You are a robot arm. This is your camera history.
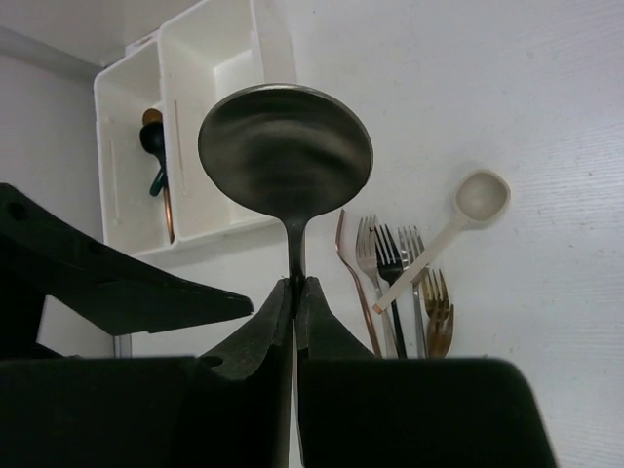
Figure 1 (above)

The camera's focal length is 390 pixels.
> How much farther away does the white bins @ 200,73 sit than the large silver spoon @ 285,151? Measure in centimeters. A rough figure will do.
~40 cm.
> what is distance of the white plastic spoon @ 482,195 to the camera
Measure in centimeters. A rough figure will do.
~36 cm.
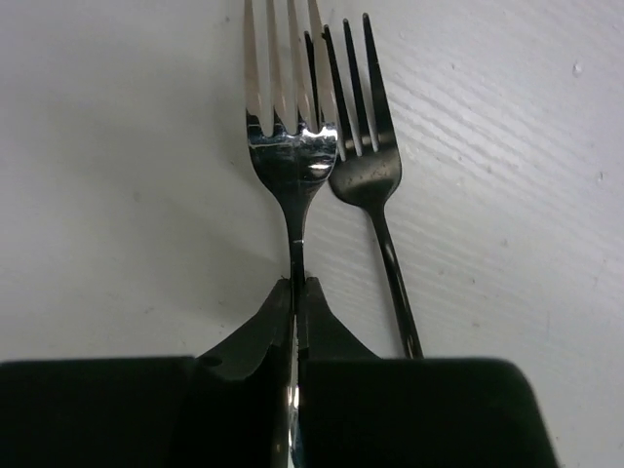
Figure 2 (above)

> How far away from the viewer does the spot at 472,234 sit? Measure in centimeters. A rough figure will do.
~15 cm.
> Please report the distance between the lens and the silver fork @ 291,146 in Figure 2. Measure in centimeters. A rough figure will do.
~12 cm.
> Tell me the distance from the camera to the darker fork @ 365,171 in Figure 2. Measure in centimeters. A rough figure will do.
~14 cm.
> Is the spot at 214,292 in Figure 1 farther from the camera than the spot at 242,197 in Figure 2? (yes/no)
Yes.
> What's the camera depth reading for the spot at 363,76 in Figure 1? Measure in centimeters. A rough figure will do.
~43 cm.
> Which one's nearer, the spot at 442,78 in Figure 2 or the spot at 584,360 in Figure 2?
The spot at 442,78 in Figure 2.
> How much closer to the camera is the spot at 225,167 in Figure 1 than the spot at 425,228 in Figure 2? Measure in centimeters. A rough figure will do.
3 cm.
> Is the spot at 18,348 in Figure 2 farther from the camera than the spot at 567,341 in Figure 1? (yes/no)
No.
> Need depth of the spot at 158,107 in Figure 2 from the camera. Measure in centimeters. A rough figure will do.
~13 cm.
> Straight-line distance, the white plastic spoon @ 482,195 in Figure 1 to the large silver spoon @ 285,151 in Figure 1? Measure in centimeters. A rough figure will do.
~30 cm.
